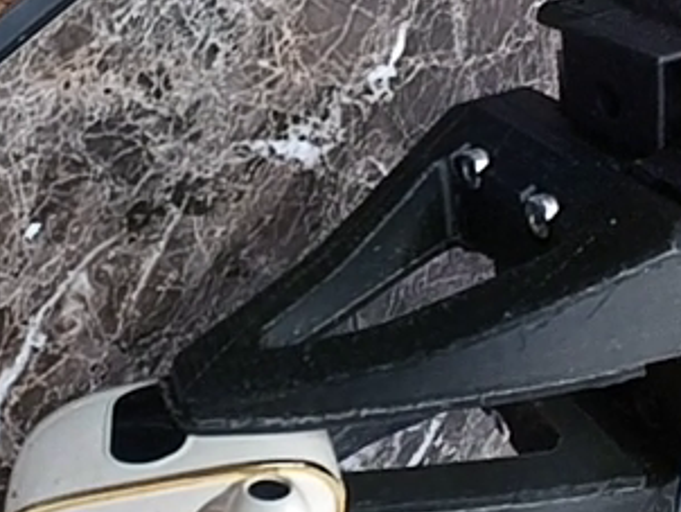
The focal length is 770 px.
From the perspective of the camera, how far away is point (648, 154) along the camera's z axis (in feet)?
0.38

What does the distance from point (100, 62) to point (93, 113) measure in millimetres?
15

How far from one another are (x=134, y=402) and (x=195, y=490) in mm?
20

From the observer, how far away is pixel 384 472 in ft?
0.42

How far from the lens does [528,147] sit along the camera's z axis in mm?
129

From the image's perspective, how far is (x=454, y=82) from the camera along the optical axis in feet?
0.94

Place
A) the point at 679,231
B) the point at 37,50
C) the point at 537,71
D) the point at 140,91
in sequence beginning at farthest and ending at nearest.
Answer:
the point at 537,71 → the point at 140,91 → the point at 37,50 → the point at 679,231

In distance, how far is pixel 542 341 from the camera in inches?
4.08

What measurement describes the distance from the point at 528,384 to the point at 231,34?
161mm

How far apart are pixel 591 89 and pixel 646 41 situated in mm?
14

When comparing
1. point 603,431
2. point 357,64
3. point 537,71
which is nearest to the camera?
point 603,431

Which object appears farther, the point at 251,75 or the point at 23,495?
the point at 251,75

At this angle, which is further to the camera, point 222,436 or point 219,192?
point 219,192

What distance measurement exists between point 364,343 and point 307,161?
151mm

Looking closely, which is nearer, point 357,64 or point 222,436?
point 222,436

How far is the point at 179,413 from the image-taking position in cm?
11.2

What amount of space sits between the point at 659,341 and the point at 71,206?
6.44 inches

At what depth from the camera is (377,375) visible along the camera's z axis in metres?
0.11

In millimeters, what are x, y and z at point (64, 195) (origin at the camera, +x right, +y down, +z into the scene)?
(-78, -17, 208)

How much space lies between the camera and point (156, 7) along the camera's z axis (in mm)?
213

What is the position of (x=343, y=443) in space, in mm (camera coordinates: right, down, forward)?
(1, 35, 143)

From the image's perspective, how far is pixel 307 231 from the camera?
26.0 centimetres

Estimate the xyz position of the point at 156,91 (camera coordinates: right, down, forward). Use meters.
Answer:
(-0.054, -0.048, 0.218)
